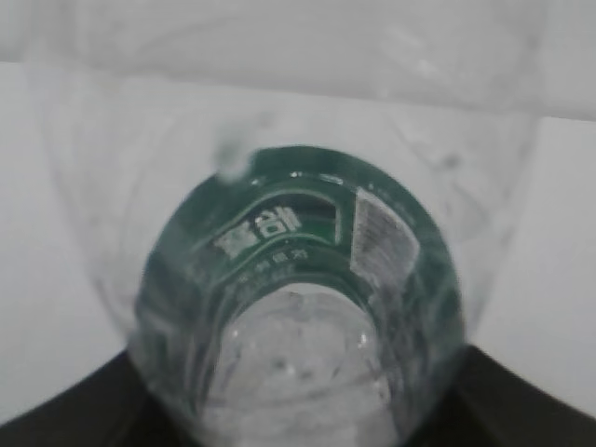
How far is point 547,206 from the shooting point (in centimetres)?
25.2

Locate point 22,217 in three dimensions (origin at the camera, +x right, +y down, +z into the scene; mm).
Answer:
(-135, 5, 225)

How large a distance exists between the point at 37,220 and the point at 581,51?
14.46 inches

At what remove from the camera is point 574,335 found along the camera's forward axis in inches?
7.20

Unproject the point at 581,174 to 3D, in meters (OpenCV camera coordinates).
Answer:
(0.169, -0.019, 0.277)

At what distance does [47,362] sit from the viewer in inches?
6.44

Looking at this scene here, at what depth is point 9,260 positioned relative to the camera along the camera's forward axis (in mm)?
202

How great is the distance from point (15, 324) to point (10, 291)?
0.064ft

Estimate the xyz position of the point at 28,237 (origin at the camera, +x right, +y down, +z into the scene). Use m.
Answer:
(-0.126, 0.014, 0.214)

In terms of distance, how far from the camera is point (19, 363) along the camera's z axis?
0.162m

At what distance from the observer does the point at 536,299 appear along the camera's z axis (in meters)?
0.198

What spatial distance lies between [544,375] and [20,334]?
195 millimetres

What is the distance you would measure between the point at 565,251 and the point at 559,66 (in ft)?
0.595

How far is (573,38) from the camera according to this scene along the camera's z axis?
1.075ft

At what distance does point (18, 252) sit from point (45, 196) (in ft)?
0.141

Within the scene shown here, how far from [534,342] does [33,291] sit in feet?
0.662

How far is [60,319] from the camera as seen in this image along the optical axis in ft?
0.586

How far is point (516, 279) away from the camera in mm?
207
